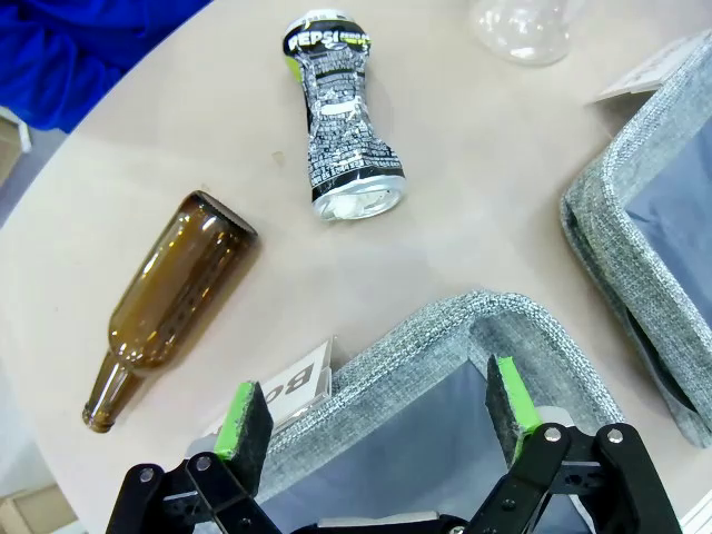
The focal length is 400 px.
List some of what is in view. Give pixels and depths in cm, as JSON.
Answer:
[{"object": "patterned can", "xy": [339, 117], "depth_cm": 21.3}]

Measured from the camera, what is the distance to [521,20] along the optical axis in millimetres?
249

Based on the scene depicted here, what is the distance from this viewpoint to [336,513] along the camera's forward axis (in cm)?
23.4

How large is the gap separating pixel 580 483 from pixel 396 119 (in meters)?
0.24

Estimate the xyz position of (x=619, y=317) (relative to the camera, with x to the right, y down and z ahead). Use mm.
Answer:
(168, 28, 219)

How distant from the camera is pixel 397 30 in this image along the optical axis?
0.26 m

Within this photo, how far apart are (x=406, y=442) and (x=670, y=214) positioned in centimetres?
23.4

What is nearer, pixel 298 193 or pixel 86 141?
pixel 298 193

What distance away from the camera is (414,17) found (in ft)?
0.86

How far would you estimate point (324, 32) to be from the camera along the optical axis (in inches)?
8.50

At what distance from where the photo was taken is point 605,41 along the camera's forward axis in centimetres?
23.7

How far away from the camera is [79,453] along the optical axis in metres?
0.28

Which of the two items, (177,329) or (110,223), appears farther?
(110,223)

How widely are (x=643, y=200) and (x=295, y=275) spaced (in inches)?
9.41

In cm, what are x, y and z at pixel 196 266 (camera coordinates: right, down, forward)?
(-9.1, -0.4, 21.7)

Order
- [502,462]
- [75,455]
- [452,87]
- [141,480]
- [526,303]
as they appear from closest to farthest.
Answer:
[141,480], [526,303], [502,462], [452,87], [75,455]

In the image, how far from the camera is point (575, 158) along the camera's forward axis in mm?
236

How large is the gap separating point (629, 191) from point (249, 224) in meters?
0.25
